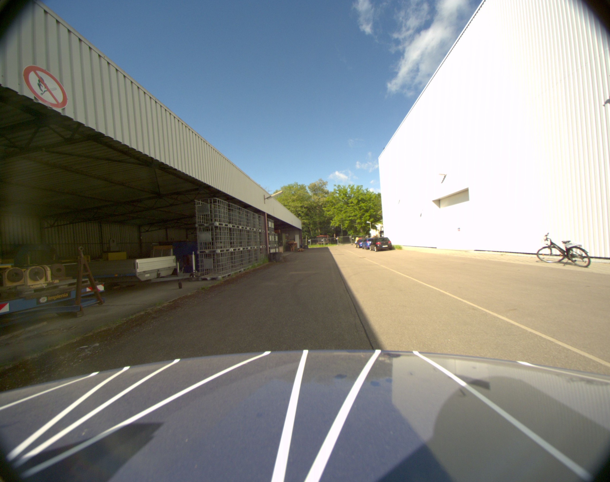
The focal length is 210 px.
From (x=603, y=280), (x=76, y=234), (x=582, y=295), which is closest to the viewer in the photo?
(x=582, y=295)

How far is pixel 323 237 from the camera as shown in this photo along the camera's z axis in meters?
54.9

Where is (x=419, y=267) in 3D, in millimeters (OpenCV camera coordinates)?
(5948, 1235, 11259)

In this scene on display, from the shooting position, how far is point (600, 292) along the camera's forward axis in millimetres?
5129

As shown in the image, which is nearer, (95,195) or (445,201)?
(95,195)

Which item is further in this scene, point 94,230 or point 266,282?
point 94,230

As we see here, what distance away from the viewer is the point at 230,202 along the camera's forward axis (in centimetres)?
1832

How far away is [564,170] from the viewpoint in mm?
8692

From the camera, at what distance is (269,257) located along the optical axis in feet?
54.8

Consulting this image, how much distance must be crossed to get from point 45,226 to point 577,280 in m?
26.9

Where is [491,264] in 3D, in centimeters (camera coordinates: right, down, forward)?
(859, 97, 994)

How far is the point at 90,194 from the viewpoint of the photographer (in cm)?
1169

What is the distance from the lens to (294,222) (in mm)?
32125

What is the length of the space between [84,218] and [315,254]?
2023 cm

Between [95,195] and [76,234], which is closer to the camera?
[95,195]

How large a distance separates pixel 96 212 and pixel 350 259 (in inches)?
705

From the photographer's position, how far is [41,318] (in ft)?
13.0

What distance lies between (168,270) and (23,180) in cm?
761

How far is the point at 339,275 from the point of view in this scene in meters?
9.83

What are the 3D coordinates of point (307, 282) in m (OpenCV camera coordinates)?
(0.07, 1.58, 8.68)

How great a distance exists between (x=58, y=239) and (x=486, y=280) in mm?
24989

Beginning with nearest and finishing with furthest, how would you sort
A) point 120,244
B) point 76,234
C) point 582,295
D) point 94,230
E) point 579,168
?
point 582,295 < point 579,168 < point 76,234 < point 94,230 < point 120,244

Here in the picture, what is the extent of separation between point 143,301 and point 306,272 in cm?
694
